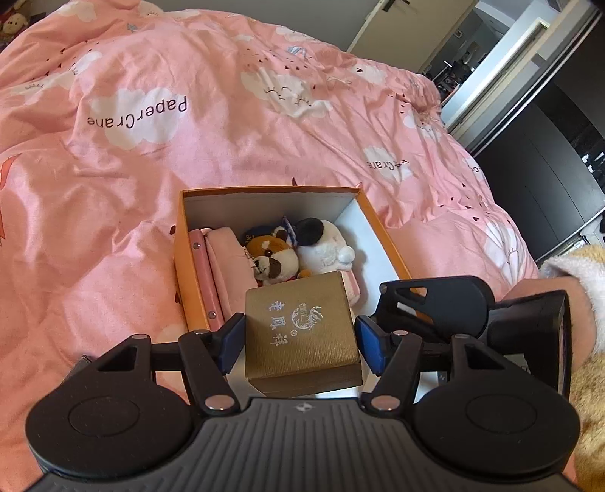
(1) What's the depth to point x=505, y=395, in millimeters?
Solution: 52 millimeters
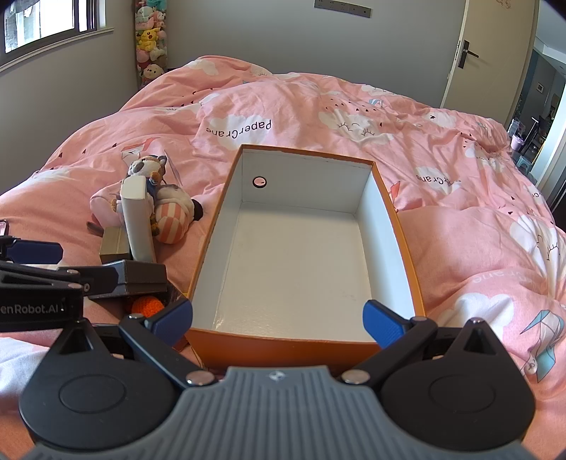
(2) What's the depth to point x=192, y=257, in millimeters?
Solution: 374 millimeters
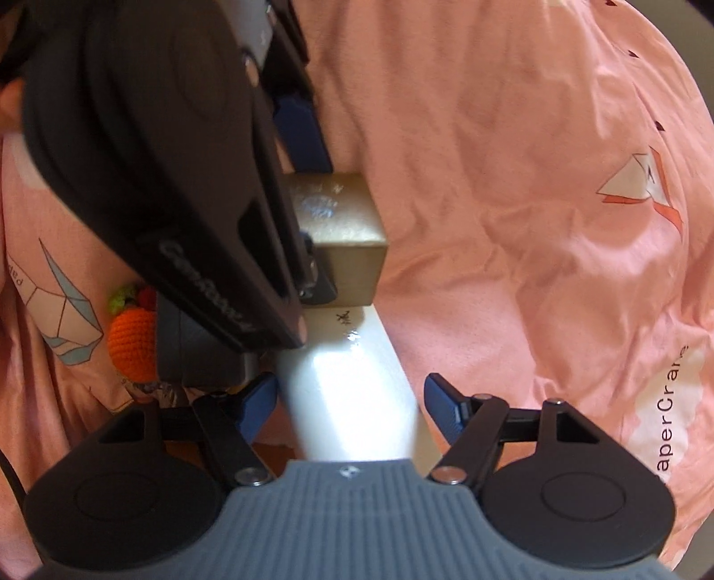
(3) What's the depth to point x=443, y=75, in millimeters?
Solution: 152 millimeters
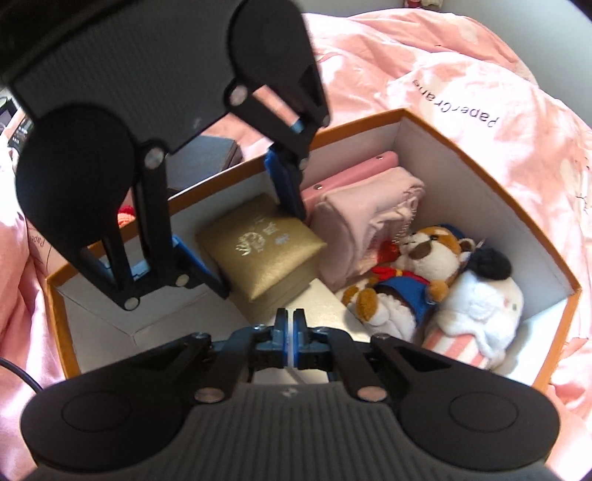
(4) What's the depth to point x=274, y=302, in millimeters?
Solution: 179 millimeters
